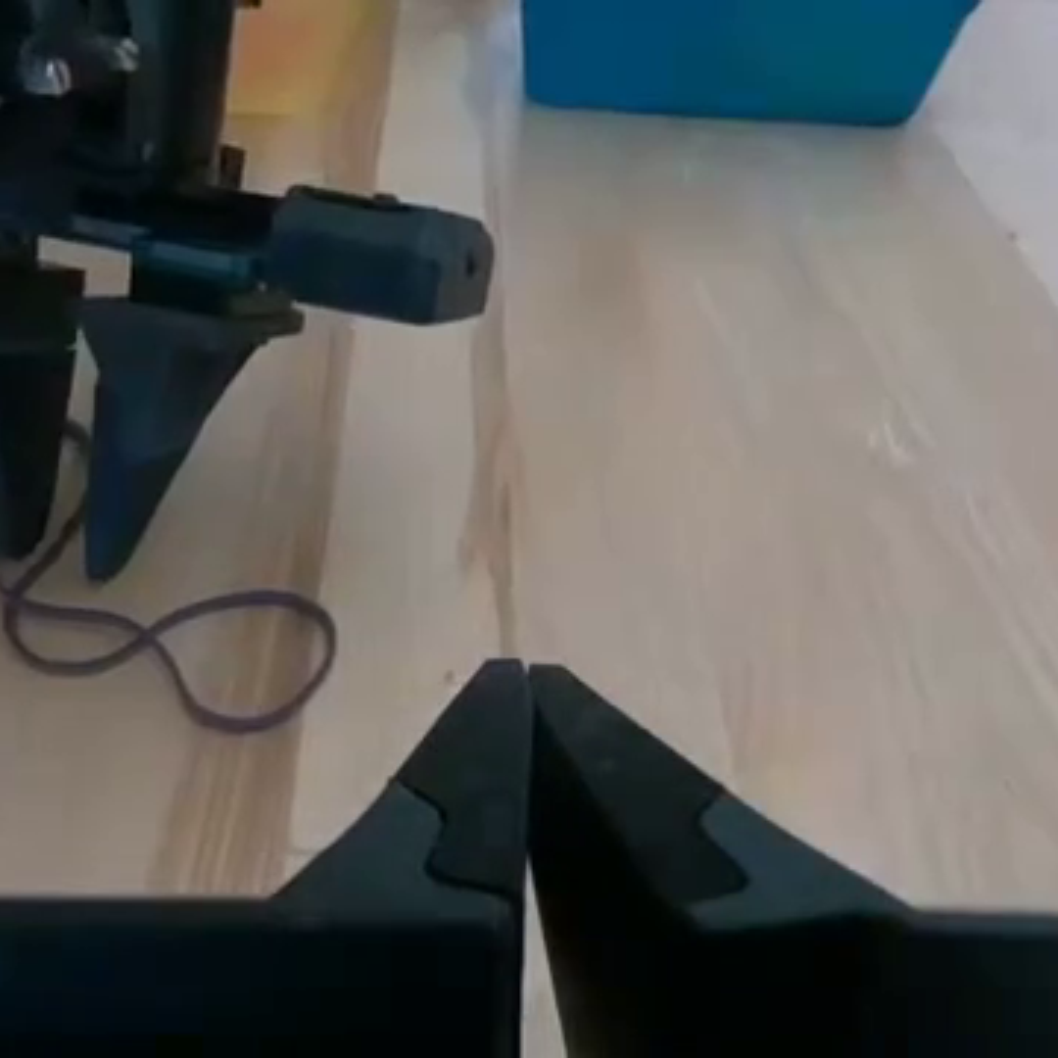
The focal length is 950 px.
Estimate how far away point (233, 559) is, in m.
0.241
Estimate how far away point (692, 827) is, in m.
0.067
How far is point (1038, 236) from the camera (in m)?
0.347
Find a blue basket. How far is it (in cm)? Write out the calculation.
Pixel: (774, 60)
Endpoints: (527, 63), (941, 63)
Apparent size = 941 - 527 = 414 px
Actual size ≈ 16.7 cm
Distance = focal length * actual size / apparent size = 950 * 16.7 / 414 = 38.3 cm
